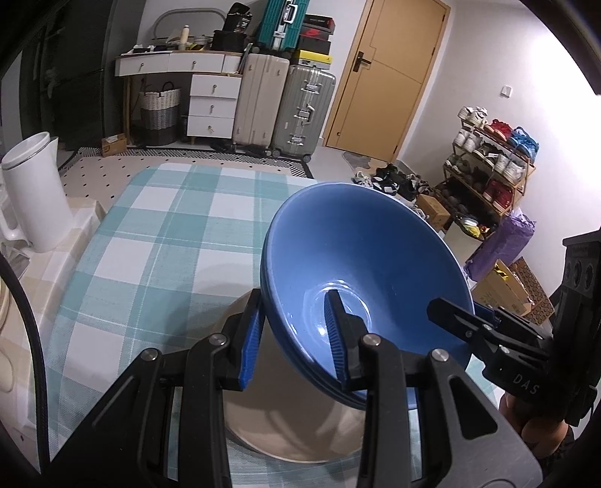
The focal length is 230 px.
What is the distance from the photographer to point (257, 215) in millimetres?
466

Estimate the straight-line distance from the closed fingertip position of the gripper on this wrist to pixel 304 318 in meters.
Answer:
0.046

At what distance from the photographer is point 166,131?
1675mm

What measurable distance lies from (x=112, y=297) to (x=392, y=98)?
2.930m

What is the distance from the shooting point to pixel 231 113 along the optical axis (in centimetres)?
166.0

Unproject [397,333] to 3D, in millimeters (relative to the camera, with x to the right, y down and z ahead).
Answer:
(90, 86, 172)

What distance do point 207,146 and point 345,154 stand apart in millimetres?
1582

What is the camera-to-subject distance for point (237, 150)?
6.281ft

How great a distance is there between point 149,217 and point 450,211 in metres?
2.142

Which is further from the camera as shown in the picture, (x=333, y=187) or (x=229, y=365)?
(x=333, y=187)

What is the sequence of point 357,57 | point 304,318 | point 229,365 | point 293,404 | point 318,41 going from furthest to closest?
point 357,57 → point 318,41 → point 293,404 → point 304,318 → point 229,365

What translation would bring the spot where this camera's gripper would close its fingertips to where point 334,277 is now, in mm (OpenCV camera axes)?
(35, 2, 64)

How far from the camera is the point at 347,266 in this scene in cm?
19.8

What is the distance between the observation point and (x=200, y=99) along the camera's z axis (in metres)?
1.527

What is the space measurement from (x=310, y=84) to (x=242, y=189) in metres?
1.545

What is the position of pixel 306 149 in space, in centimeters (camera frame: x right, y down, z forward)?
(11.6, -76.7, 200.8)

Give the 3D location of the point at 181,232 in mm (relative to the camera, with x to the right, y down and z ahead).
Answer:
(-200, -2, 376)

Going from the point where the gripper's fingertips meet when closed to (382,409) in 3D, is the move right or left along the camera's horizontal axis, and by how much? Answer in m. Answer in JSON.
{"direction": "right", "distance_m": 0.023}

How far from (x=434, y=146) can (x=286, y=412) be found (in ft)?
9.592

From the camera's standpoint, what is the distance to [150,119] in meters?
1.547

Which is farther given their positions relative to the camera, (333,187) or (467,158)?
(467,158)

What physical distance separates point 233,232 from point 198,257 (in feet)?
0.292

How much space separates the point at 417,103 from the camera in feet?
7.272

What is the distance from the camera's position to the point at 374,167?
2494mm

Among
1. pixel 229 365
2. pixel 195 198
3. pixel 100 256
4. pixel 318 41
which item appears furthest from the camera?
pixel 318 41

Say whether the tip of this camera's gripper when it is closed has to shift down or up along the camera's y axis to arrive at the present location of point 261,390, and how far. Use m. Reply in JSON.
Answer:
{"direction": "down", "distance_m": 0.137}

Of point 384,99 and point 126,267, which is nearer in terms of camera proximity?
point 126,267
